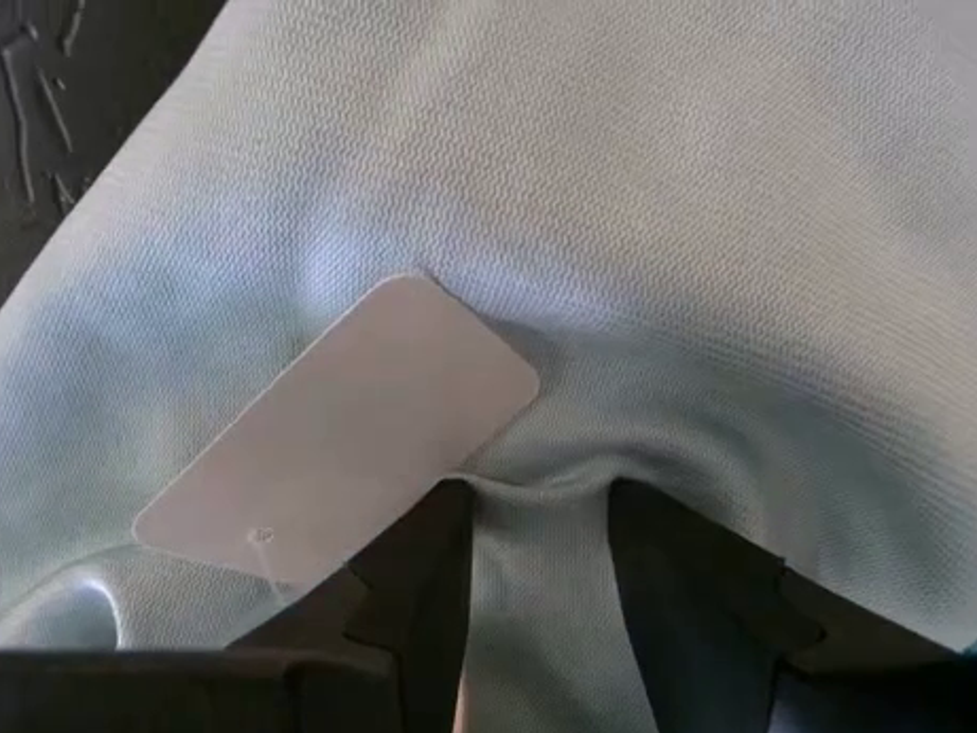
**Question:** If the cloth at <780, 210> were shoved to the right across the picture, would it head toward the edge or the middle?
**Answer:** The edge

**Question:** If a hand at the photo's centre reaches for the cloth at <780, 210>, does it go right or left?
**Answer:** Right

